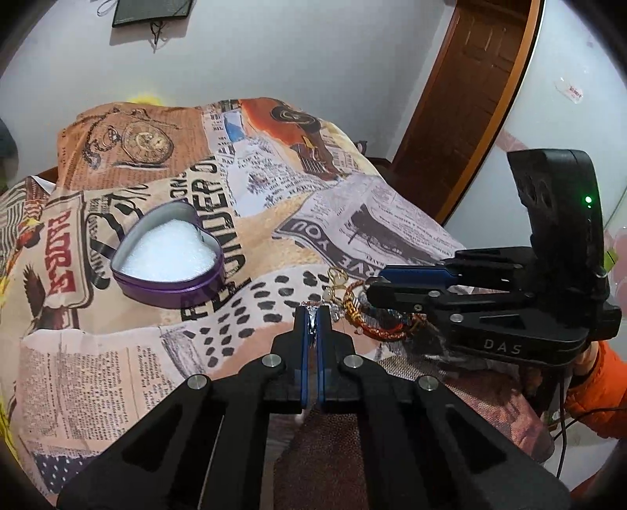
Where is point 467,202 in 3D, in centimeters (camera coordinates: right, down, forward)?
(81.6, -26.5, 107.2)

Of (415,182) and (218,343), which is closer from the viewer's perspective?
(218,343)

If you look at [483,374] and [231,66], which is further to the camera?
[231,66]

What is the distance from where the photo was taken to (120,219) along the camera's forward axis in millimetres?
200

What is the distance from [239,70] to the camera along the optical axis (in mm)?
1005

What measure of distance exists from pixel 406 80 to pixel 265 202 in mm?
2077

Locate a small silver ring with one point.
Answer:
(311, 319)

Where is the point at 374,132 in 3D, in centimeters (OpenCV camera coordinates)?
(52.1, -104.4, 185.7)

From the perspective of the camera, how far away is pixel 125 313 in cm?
15.1

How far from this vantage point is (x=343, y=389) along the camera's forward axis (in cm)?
6.8

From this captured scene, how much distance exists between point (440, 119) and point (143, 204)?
211.5 centimetres

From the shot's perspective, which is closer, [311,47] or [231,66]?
[231,66]

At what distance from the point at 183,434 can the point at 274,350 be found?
51 mm

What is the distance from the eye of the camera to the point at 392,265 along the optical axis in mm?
178

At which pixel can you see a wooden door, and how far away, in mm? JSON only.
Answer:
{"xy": [463, 99], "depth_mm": 1338}

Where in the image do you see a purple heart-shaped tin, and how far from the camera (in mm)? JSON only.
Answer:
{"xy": [169, 260], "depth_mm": 176}

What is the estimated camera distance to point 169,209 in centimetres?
20.4

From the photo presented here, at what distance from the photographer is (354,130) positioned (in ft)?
5.74

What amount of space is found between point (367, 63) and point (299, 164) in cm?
153.6

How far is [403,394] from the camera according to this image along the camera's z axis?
6.5cm
